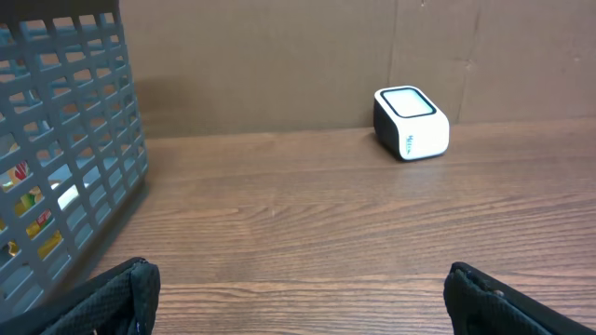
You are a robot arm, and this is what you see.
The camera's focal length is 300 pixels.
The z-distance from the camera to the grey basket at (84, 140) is 11.4 inches.
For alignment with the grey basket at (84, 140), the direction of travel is left.
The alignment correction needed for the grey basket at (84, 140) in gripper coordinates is 8.2 inches left and 1.2 inches down.
